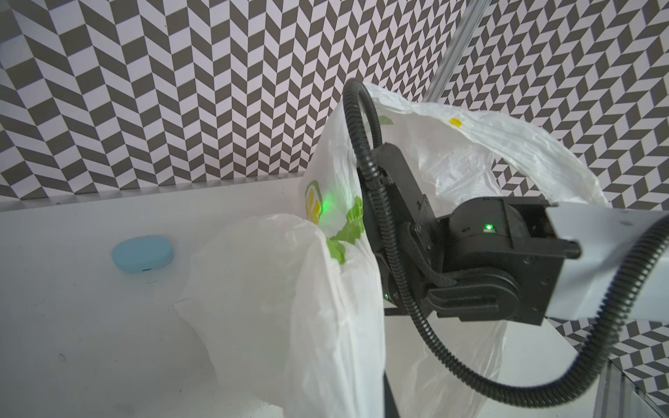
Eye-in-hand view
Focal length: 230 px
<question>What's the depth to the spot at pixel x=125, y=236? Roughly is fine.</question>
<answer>Approximately 33 centimeters.</answer>
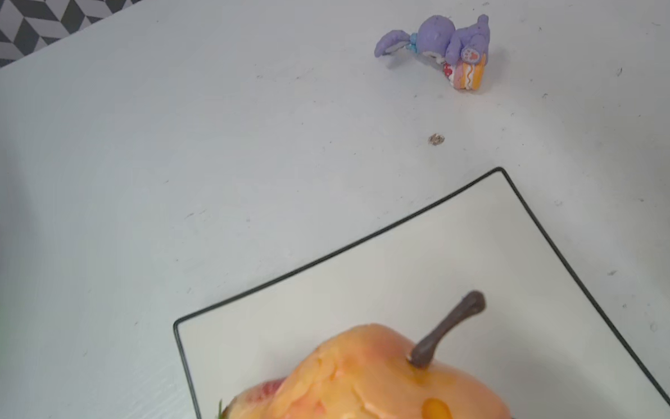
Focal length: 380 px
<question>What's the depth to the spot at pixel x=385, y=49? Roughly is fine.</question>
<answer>Approximately 31 centimeters.</answer>
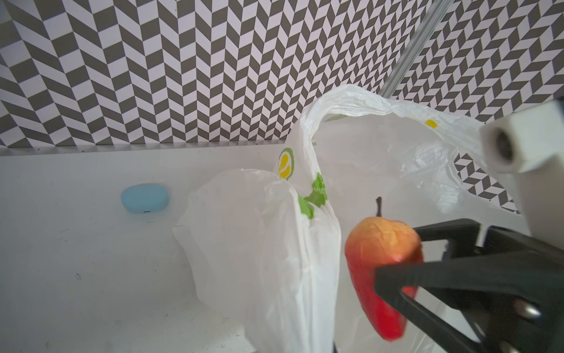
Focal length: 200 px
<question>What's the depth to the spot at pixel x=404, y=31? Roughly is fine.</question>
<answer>Approximately 53 centimeters.</answer>
